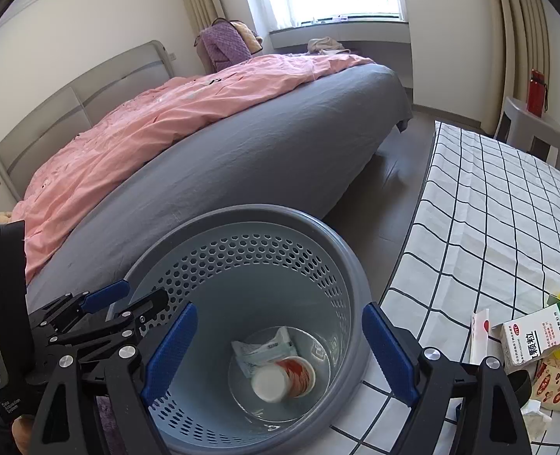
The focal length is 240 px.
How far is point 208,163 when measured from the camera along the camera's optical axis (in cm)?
36.8

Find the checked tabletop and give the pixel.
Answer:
[494,221]

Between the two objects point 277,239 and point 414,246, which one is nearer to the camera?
point 414,246

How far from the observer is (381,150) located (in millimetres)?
1203

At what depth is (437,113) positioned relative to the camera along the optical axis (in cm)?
140.7

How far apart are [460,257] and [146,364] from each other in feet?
0.829

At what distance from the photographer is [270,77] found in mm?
547

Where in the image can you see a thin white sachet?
(480,338)

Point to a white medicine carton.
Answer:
[536,338]

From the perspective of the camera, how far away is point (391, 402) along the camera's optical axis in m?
0.117

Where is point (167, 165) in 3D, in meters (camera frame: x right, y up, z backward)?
(-0.197, 0.111, -0.376)

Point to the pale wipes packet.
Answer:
(265, 349)

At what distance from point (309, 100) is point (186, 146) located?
30.3 cm

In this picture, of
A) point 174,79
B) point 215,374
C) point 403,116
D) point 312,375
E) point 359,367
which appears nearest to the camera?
point 359,367

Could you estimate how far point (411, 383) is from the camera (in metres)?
0.054

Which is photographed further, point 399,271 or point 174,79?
point 174,79

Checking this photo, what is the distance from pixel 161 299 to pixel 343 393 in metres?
0.153

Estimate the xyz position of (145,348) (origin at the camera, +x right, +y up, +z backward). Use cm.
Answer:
(-5.1, -4.5, -7.1)

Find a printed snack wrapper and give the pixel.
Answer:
(558, 381)

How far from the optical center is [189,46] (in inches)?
74.46

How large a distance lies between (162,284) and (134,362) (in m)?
0.236

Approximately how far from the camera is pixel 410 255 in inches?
7.58

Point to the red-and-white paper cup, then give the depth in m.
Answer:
(284,377), 0.284 m
